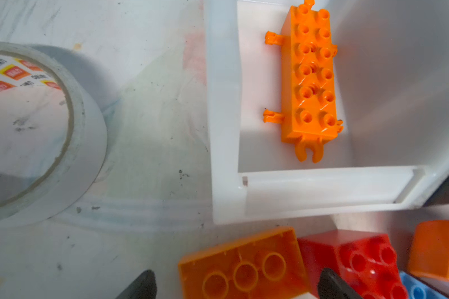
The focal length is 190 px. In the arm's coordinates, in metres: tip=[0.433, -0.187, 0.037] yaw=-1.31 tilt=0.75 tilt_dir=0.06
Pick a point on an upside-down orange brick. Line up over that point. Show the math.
Upside-down orange brick: at (244, 276)
Spot straight below the gripper: (234, 269)
Gap right in the picture ≈ 0.005 m
Gap up in the picture ≈ -0.003 m
Picture right, in the arm's axes = (cos(yaw), sin(yaw)) = (cos(-1.31), sin(-1.31)) = (0.258, -0.966)
Picture up, in the arm's axes = (-sin(yaw), cos(yaw)) = (0.966, 0.258)
Move = gap right × picture right + gap up × picture up = 0.005 × (0.258, -0.966) + (-0.003) × (0.966, 0.258) = (-0.002, -0.006) m
New position = tip + move = (0.433, -0.187) + (-0.002, -0.006) = (0.431, -0.193) m
Length of the move = √((-0.002)² + (-0.006)²) = 0.006 m
Lined up to begin with (within 0.02 m)? 0.006 < 0.02, so yes
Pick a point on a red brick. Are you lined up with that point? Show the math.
Red brick: at (359, 264)
Spot straight below the gripper: (234, 269)
Gap right in the picture ≈ 0.058 m
Gap up in the picture ≈ 0.003 m
Picture right, in the arm's axes = (cos(yaw), sin(yaw)) = (cos(-1.31), sin(-1.31)) = (0.258, -0.966)
Picture up, in the arm's axes = (-sin(yaw), cos(yaw)) = (0.966, 0.258)
Move = gap right × picture right + gap up × picture up = 0.058 × (0.258, -0.966) + 0.003 × (0.966, 0.258) = (0.018, -0.055) m
New position = tip + move = (0.433, -0.187) + (0.018, -0.055) = (0.451, -0.242) m
Length of the move = √(0.018² + (-0.055)²) = 0.058 m
Lined up (within 0.02 m)? 0.058 ≥ 0.02, so no
